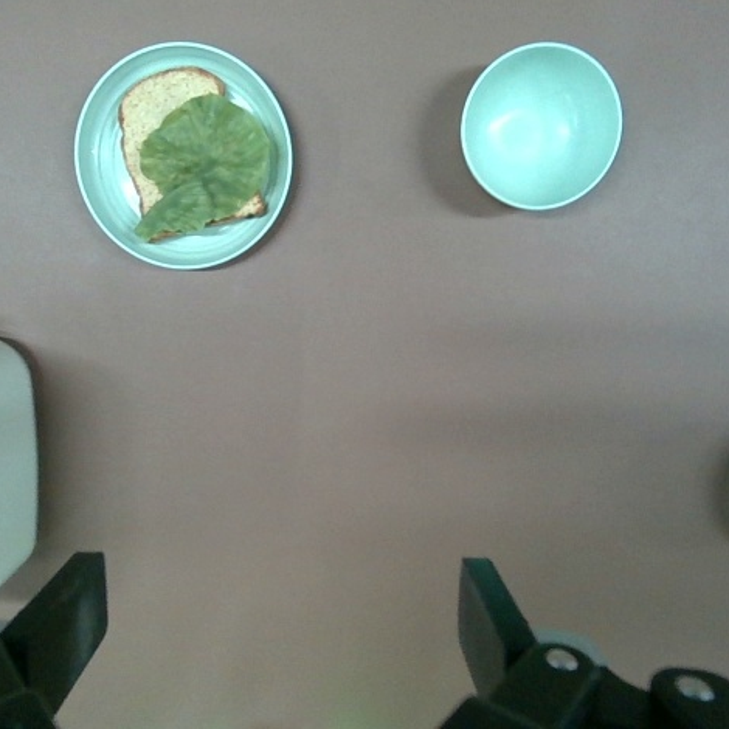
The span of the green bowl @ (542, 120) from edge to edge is 13.3cm.
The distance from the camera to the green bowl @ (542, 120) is 54.3cm.
